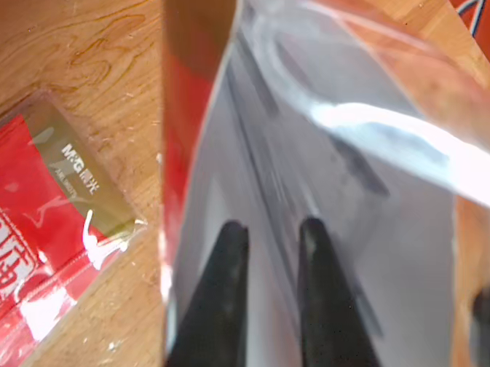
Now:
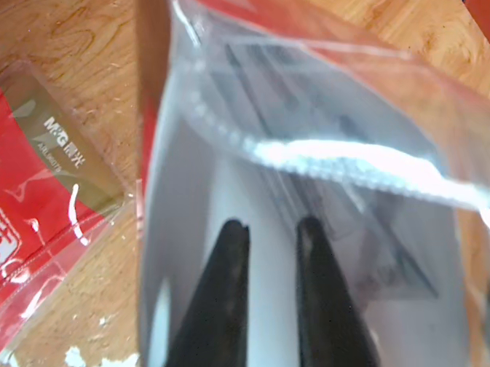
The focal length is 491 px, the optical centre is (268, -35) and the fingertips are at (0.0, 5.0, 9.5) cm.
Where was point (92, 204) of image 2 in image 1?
[105, 230]
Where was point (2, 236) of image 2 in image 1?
[20, 258]
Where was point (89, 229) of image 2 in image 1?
[102, 254]
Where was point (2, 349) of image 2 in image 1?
out of view
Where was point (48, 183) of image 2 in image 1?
[64, 208]
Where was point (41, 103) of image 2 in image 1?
[59, 130]
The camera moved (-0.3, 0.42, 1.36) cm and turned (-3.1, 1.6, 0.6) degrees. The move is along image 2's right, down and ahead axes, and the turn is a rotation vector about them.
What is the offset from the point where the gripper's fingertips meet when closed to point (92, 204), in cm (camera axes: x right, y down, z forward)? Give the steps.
Same point in image 1: (105, 230)
Lens distortion: small
Corrected for the turn = (105, 230) rotated by (3.1, -1.6, -0.6) degrees = (97, 201)
Parallax in x = 97 − 92 = 5 px, too small to triangulate
Depth ≈ 22.5 cm
Right of the camera ≈ -8.1 cm
Down from the camera ≈ 10.3 cm
From the fingertips = (right, down, depth) − fingertips = (-8.1, 10.3, 22.5) − (0.0, 5.0, 9.5) = (-8.1, 5.3, 13.0) cm
Between the fingers? no
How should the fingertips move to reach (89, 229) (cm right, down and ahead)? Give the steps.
Same point in image 1: (102, 254)
Lens distortion: small
Corrected for the turn = (102, 254) rotated by (3.1, -1.6, -0.6) degrees = (95, 224)
Parallax in x = 95 − 89 = 6 px, too small to triangulate
Depth ≈ 22.1 cm
Right of the camera ≈ -8.1 cm
Down from the camera ≈ 11.2 cm
From the fingertips = (right, down, depth) − fingertips = (-8.1, 11.2, 22.1) − (0.0, 5.0, 9.5) = (-8.1, 6.2, 12.6) cm
Between the fingers? no
